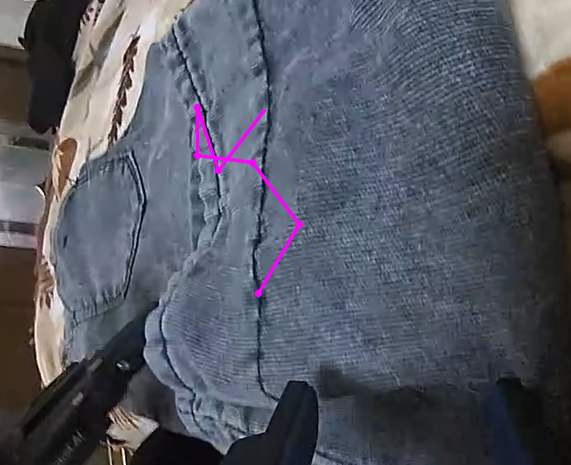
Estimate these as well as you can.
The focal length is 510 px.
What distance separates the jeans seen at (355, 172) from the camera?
~132 mm
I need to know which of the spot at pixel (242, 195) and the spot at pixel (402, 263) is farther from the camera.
the spot at pixel (242, 195)
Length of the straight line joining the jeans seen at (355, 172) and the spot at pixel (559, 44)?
~62 mm
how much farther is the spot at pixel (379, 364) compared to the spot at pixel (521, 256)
~28 mm
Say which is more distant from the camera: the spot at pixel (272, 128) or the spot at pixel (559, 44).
the spot at pixel (272, 128)
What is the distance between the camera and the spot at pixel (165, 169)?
~280 mm
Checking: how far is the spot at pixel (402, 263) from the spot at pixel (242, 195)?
~75 mm
